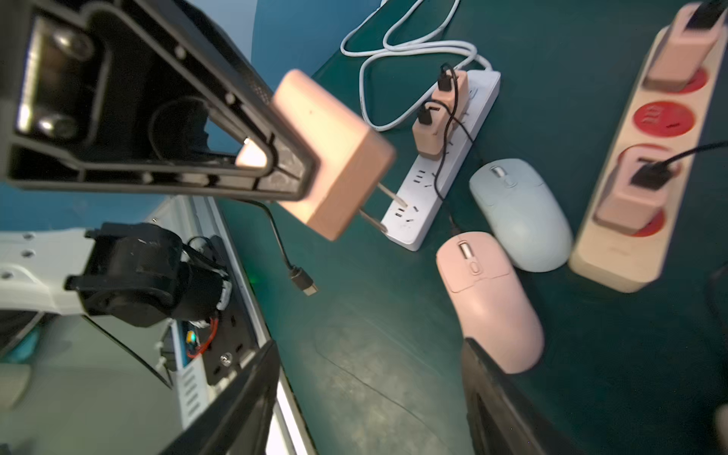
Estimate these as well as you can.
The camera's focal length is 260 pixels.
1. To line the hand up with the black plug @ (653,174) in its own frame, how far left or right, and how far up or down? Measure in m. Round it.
0.19 to the right, 0.04 up
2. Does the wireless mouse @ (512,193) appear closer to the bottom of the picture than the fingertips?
no
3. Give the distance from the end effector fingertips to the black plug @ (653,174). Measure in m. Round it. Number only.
0.21
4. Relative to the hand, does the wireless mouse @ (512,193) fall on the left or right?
right
